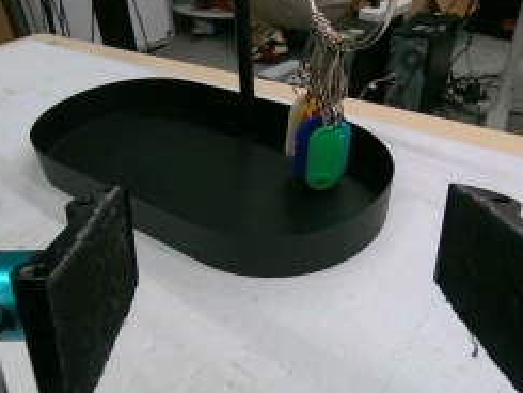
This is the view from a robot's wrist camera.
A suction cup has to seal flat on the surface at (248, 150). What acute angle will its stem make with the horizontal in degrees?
89

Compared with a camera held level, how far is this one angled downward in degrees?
34

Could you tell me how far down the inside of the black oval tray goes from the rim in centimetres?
2.8

